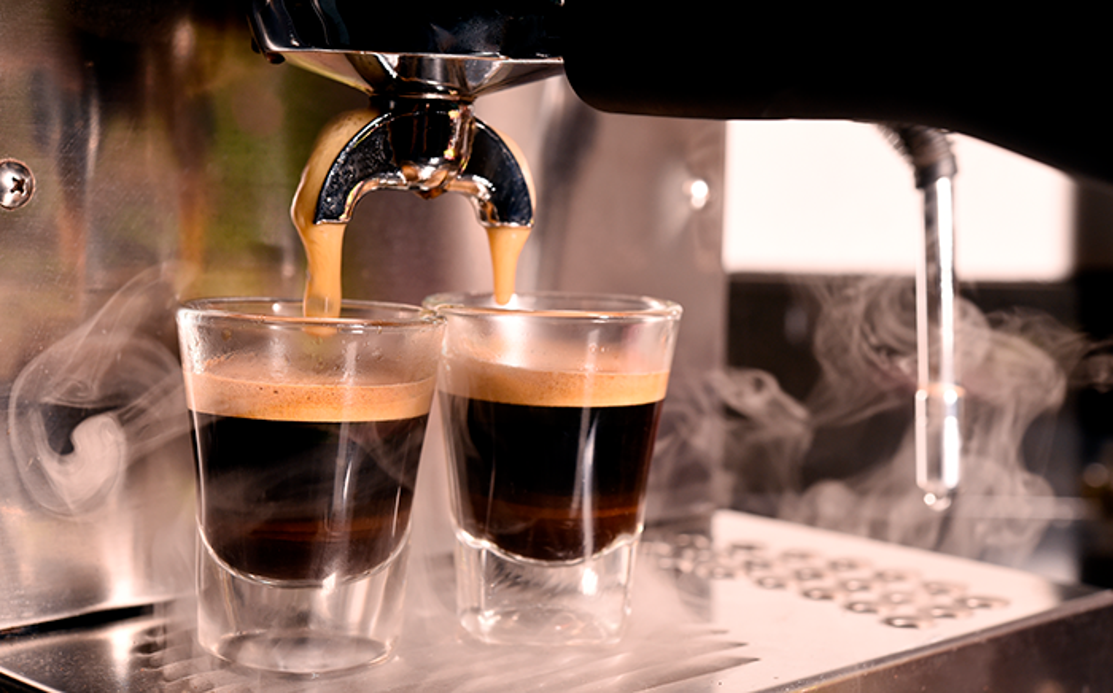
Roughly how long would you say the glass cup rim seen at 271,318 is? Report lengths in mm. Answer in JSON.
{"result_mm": 52}
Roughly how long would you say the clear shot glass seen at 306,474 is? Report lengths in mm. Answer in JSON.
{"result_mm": 69}
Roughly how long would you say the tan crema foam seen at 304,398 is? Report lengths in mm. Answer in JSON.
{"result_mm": 45}
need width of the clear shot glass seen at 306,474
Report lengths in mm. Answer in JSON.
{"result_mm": 41}
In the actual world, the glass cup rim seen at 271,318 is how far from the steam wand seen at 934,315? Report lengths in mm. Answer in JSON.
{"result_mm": 147}
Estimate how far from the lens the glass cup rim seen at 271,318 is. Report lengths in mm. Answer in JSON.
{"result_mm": 324}
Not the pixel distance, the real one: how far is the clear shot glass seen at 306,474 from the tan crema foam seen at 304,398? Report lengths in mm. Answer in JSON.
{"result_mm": 14}
